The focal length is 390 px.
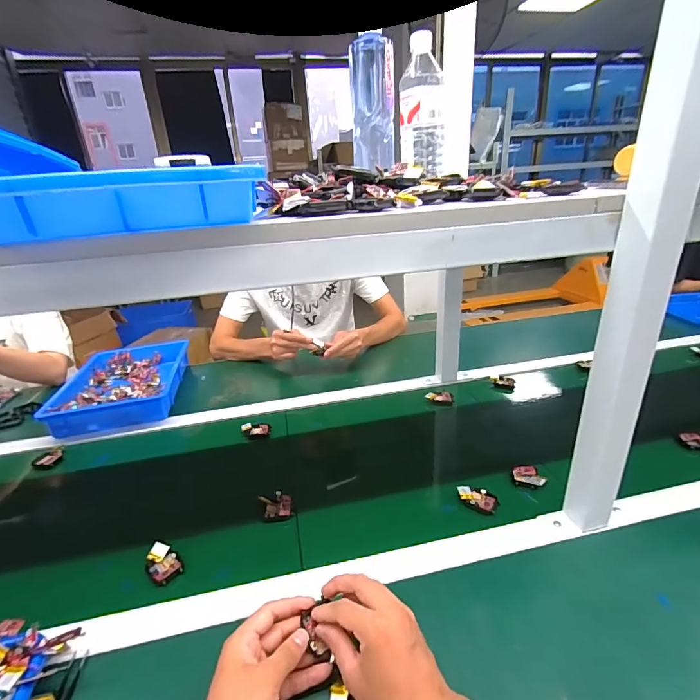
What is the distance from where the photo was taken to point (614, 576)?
17.65 inches

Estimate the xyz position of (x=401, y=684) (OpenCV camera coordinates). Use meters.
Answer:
(0.042, 0.268, 0.311)

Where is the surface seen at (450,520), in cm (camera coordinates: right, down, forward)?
(14.4, 24.5, 55.7)

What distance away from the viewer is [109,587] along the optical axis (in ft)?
1.593

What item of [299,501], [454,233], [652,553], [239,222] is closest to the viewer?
[239,222]

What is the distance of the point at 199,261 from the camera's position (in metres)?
0.333

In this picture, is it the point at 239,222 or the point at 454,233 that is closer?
the point at 239,222

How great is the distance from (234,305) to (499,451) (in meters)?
0.803

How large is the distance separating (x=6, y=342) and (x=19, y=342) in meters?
0.030

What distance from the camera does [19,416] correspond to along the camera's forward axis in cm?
85.0

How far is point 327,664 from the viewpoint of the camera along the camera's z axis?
14.51 inches

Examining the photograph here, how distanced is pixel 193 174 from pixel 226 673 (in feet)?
1.325

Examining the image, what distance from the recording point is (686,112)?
32.0 cm

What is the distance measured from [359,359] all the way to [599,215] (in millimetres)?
831

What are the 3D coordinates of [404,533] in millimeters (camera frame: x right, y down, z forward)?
(79, 266, 564)

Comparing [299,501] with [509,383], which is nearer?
[509,383]

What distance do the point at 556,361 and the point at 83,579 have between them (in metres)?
0.868

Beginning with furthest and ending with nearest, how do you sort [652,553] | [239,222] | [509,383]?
[509,383] > [652,553] > [239,222]

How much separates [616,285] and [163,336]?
246.8cm

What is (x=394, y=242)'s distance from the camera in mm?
351

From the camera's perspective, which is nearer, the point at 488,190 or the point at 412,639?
the point at 412,639

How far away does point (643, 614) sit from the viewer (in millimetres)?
410

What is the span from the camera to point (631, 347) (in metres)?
0.405
